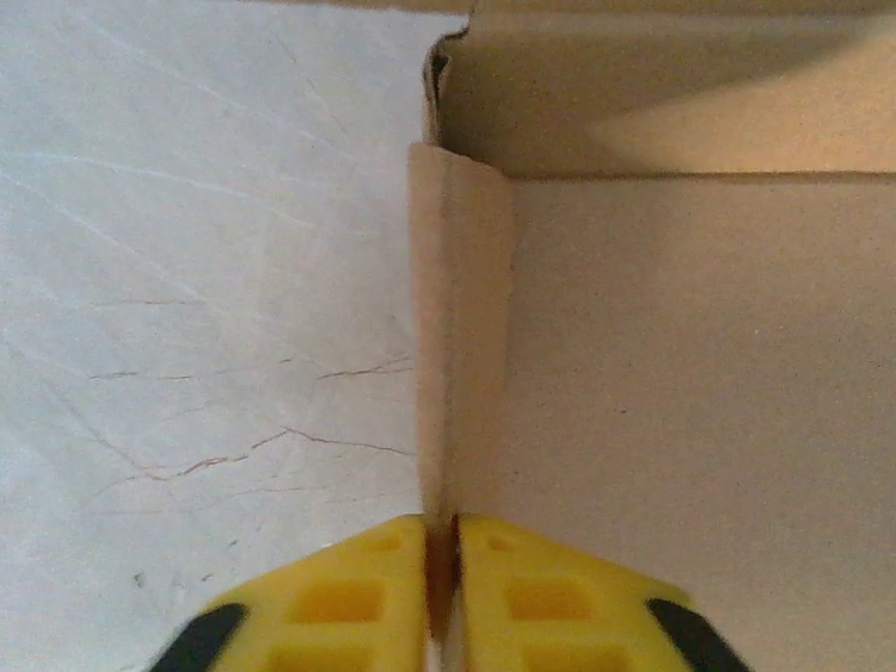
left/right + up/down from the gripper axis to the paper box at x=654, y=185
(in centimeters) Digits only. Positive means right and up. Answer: +4.9, +4.8
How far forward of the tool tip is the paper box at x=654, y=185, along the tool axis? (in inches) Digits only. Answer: 2.5
